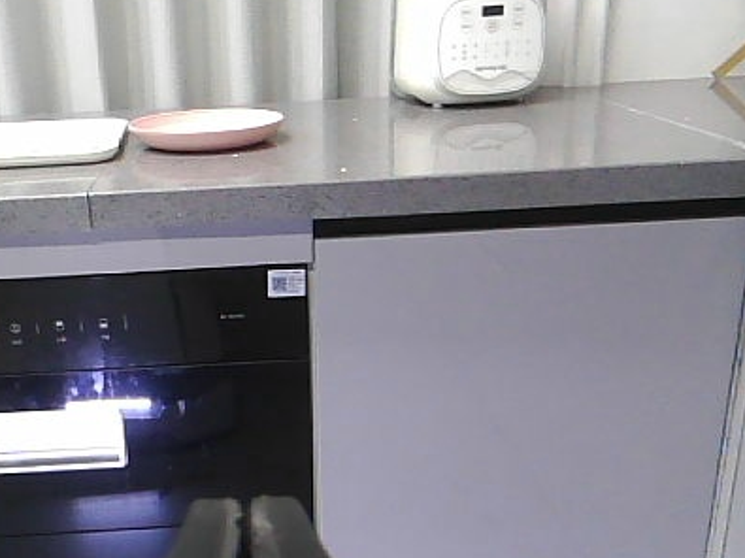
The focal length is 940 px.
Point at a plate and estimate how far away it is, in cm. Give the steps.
Pixel: (198, 136)
Endpoints: (133, 133), (278, 126)
Size in pixels = √((278 − 133)² + (133 − 126)²) = 145 px
Actual size ≈ 17.4 cm
Depth = focal length × actual size ÷ size in pixels = 940 × 17.4 ÷ 145 = 112.8 cm
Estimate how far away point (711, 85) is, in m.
1.426
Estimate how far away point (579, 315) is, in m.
1.002
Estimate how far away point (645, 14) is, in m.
1.491
